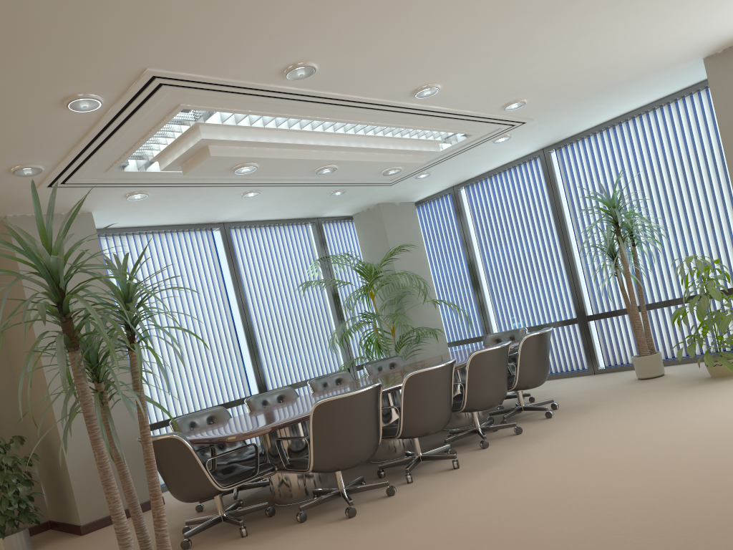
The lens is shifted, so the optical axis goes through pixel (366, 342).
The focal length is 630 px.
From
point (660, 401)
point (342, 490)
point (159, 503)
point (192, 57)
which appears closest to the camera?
point (159, 503)

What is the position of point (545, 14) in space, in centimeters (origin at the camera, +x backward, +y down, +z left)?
(-427, -222, -121)

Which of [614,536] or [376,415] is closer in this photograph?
[614,536]

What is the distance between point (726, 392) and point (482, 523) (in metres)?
3.16

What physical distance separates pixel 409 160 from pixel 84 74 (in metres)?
3.66

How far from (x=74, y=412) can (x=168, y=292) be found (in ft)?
17.7

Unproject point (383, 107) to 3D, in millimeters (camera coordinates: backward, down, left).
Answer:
(-5274, -1963, -141)

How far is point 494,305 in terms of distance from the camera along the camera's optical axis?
9.39 m

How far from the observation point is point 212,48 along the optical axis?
12.1 ft

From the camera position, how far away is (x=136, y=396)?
2.50 metres

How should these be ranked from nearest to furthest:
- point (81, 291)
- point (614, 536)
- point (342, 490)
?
point (614, 536) → point (342, 490) → point (81, 291)

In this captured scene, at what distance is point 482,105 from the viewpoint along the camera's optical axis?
5895 mm

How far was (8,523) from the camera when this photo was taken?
5481mm

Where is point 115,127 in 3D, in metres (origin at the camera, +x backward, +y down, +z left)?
(-4.43, -1.50, 1.76)

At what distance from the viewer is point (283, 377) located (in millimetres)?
8576

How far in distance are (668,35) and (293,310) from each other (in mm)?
5533

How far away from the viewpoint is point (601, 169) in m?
7.91

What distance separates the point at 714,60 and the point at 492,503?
16.1 ft

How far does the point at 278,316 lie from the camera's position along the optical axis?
28.5 ft

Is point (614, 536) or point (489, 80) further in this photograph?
point (489, 80)

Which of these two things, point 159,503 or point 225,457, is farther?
point 225,457

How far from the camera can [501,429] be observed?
244 inches

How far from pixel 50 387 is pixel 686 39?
21.1 feet
